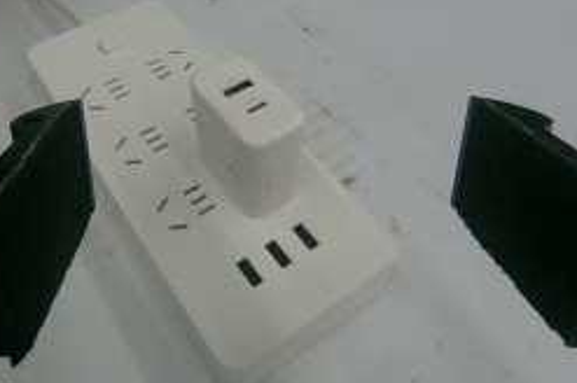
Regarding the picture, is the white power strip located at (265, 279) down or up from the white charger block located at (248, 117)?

down

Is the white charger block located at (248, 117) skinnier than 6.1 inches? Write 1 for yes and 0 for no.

1

